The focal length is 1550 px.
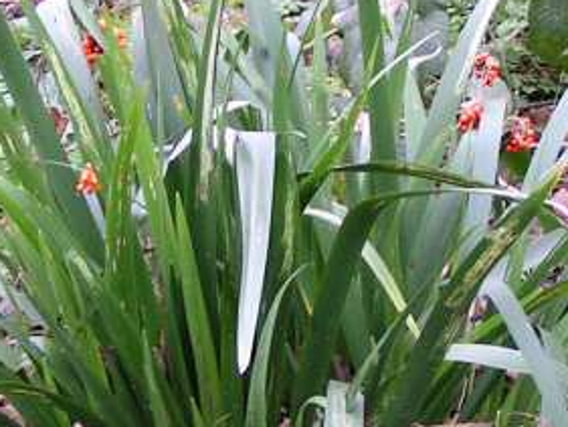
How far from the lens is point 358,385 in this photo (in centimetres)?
203

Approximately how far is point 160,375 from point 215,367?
8 cm

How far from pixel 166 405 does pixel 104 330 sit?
0.46 feet

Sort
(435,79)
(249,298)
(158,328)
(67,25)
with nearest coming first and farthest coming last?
(249,298) → (158,328) → (67,25) → (435,79)

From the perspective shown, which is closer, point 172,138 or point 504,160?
point 172,138

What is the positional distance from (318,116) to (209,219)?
367mm

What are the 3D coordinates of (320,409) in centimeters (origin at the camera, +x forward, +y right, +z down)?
(223, 5, 28)

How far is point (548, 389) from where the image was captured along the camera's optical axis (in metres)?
1.84

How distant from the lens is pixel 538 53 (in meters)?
3.52

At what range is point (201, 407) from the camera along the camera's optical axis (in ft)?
7.31

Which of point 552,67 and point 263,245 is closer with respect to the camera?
point 263,245

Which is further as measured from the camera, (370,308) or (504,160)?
(504,160)

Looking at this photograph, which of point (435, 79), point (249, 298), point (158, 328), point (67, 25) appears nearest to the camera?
point (249, 298)

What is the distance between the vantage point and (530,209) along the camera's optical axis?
6.64 ft

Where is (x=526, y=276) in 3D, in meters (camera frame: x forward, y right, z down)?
(2.36, 0.37, 0.10)

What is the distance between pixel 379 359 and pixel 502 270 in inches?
15.0

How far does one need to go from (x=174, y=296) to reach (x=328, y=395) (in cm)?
34

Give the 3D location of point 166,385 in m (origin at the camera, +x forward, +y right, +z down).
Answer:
(2.18, -0.17, 0.24)

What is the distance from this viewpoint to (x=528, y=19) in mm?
3590

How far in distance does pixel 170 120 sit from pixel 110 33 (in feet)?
0.57

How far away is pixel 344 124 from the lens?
2.15 meters

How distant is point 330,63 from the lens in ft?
12.2

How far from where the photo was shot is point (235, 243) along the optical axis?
7.38ft
